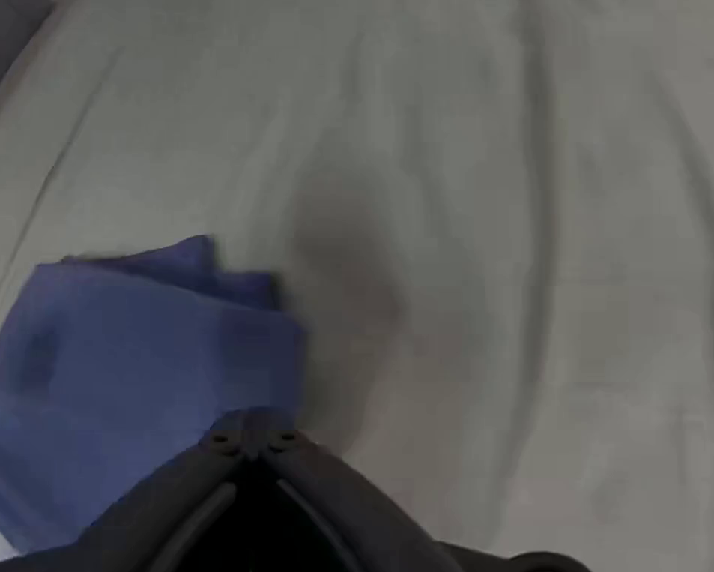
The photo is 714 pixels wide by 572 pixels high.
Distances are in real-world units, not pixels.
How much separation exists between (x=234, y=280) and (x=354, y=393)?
3.90 inches

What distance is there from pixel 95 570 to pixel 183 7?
0.574 m

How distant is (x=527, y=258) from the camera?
20.8cm

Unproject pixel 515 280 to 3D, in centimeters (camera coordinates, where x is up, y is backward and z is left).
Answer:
(0.1, -20.7, -7.9)

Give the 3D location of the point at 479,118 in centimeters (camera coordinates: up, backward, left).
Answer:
(9.9, -24.4, -7.9)

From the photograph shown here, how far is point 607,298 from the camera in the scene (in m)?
0.190

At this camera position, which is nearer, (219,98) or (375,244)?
(375,244)

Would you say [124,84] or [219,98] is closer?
[219,98]

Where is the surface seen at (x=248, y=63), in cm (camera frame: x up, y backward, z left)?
(19.7, -33.3, 8.9)

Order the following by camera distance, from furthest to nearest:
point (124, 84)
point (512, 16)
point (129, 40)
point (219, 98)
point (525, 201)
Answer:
point (129, 40) → point (124, 84) → point (219, 98) → point (512, 16) → point (525, 201)

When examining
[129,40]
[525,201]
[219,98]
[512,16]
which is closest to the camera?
[525,201]

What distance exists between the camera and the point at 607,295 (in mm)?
190

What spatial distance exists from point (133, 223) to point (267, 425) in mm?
267

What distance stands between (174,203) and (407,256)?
181mm

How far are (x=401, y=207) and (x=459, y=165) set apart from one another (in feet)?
0.139

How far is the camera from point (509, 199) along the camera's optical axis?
8.73 inches

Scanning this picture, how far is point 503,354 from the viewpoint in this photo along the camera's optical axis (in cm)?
19.6

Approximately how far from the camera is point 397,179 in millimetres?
246

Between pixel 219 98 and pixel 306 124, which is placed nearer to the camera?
pixel 306 124

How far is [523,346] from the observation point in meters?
0.195

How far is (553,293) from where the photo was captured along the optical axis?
19.9cm

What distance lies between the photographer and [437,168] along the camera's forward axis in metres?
0.241

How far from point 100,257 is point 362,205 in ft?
0.712
